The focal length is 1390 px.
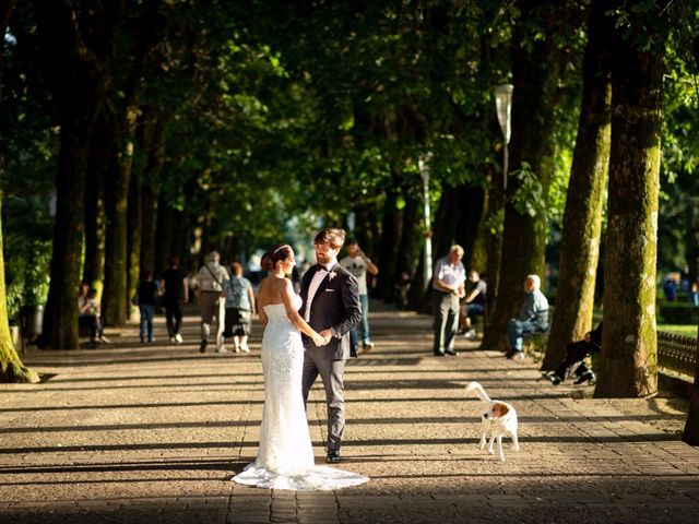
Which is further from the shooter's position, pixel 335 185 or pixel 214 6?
pixel 335 185

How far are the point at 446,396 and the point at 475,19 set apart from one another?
7560 mm

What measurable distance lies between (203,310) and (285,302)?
15.0 m

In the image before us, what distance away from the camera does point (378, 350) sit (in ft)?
82.9

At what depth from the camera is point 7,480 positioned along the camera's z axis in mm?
10180

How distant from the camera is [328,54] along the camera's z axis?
3042 centimetres

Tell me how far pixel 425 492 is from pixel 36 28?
23814mm

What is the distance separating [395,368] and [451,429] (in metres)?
7.64

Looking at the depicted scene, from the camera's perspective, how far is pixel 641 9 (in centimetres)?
1312

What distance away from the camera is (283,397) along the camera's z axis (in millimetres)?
10539

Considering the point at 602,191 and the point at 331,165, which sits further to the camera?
the point at 331,165

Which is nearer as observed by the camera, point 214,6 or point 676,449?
point 676,449

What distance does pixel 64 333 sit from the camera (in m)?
26.5

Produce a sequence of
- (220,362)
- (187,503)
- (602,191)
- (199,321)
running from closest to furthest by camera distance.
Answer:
(187,503) → (602,191) → (220,362) → (199,321)

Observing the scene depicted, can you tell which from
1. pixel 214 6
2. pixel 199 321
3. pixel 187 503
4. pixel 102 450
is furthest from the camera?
pixel 199 321

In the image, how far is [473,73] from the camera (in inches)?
1150

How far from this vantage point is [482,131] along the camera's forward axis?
31078 mm

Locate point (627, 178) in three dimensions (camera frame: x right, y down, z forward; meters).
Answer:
(3.11, -0.93, 15.57)

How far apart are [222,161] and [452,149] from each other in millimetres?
13498

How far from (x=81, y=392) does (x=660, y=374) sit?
23.9ft

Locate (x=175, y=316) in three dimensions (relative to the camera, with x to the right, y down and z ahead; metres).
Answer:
(-3.60, 1.12, 28.80)

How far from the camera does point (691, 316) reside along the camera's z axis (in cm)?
4278

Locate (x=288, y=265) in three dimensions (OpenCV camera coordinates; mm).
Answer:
(-462, 29, 10625)
